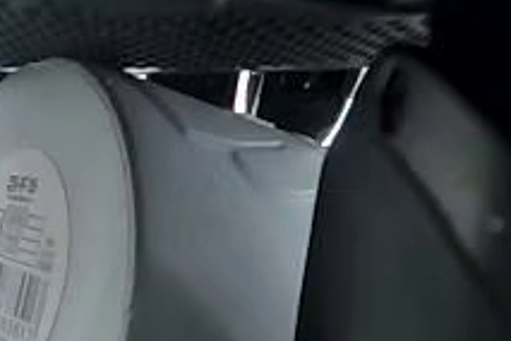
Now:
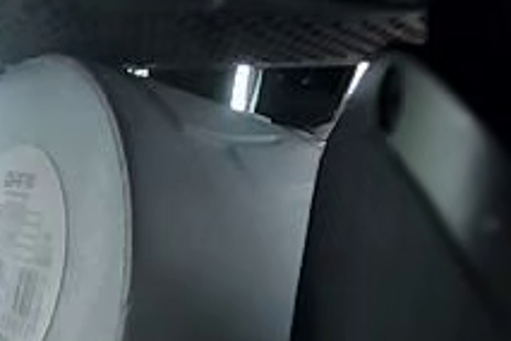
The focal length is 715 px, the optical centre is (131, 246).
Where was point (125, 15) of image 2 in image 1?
on the gripper
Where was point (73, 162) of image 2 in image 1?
moved
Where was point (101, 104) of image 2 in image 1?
moved
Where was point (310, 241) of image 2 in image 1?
on the gripper
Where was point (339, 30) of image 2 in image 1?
on the gripper
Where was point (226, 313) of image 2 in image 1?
moved
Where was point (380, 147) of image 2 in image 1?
on the gripper
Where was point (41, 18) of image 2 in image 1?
on the gripper
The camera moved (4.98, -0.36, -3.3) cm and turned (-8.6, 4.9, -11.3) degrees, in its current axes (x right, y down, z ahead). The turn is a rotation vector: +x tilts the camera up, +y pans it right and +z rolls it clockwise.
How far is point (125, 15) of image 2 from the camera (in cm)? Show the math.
Match in image 1: it moves with the camera, so can't triangulate
Depth by eye ≈ 6.6 cm
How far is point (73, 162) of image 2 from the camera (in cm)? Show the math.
Match in image 1: it moved, so can't triangulate
Depth by eye ≈ 8.0 cm
